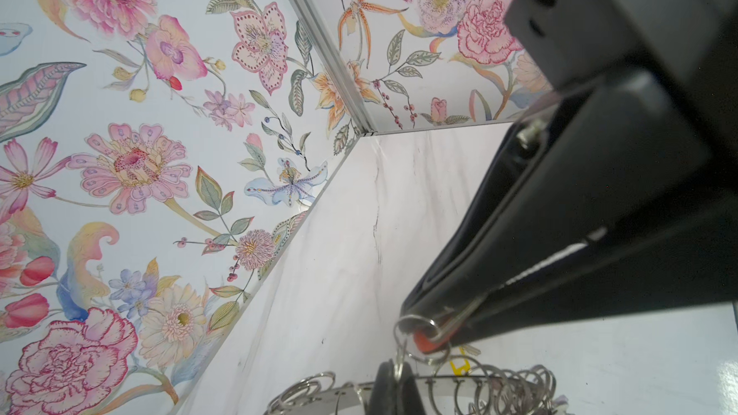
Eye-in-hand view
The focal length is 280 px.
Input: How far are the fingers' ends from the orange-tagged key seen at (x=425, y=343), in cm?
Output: 2.4 cm
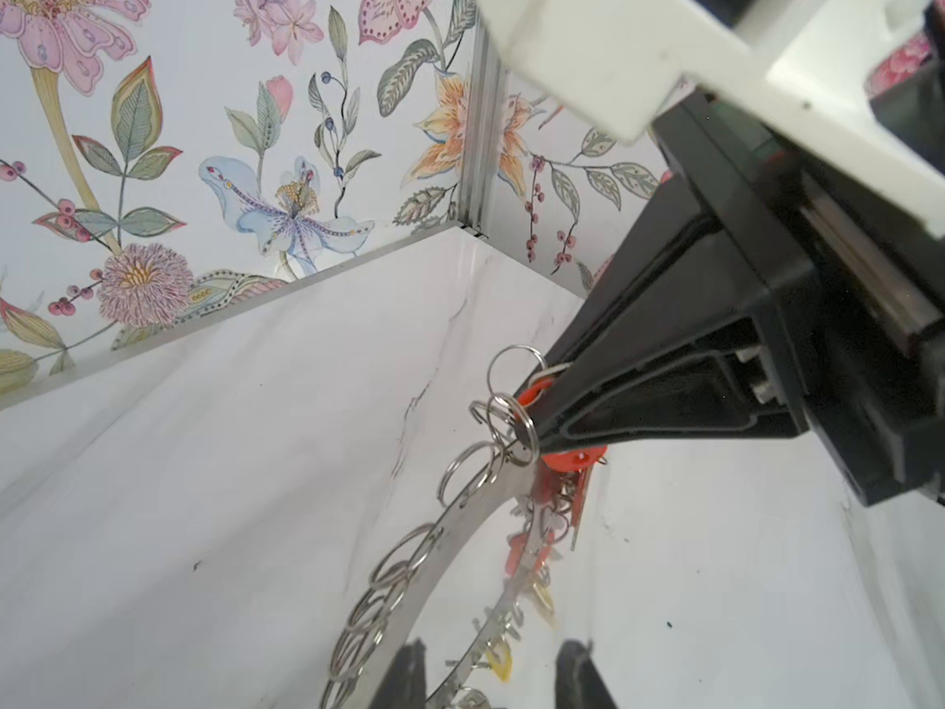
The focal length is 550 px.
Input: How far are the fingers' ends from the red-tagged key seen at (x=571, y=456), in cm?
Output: 9.7 cm
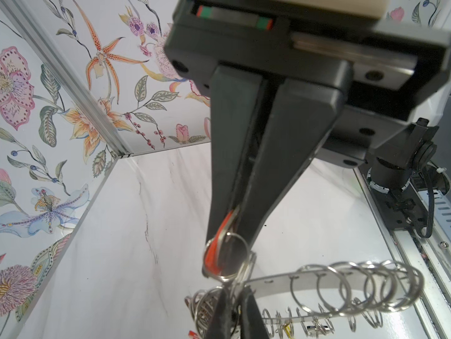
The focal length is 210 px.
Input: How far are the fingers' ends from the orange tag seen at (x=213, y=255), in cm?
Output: 2.8 cm
